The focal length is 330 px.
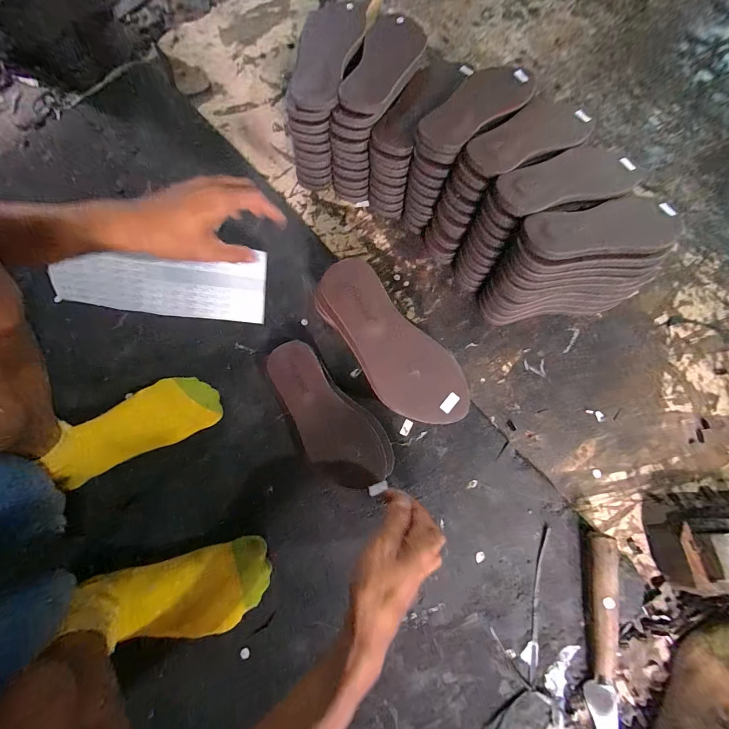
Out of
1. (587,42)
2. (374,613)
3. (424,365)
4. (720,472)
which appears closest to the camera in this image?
(374,613)

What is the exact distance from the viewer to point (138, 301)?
1.605 ft

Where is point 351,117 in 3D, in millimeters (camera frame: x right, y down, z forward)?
(-19, -368, 489)

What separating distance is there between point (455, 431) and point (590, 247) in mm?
296

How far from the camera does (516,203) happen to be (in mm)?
425

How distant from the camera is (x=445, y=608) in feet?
1.39

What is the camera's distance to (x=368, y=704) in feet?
1.32

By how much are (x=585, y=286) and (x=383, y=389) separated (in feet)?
1.09

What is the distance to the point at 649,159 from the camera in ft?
2.21

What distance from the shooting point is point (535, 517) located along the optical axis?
0.45m

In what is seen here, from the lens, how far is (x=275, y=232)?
0.60 m

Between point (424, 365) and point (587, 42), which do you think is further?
point (587, 42)

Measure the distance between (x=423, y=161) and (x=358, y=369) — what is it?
32.1 centimetres

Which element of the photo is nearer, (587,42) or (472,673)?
(472,673)

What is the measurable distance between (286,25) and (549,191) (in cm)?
71.3

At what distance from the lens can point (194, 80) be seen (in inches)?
27.16

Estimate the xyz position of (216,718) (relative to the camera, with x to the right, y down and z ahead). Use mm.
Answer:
(-175, 418, 387)

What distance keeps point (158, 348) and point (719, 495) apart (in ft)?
2.81

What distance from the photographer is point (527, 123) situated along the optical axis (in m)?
0.48

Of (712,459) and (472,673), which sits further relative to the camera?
(712,459)

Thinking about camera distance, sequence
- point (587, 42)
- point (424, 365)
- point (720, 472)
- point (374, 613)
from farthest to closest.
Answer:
1. point (587, 42)
2. point (720, 472)
3. point (424, 365)
4. point (374, 613)

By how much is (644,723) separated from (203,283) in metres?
0.82

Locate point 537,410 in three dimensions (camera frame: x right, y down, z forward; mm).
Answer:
(267, 72, 506)
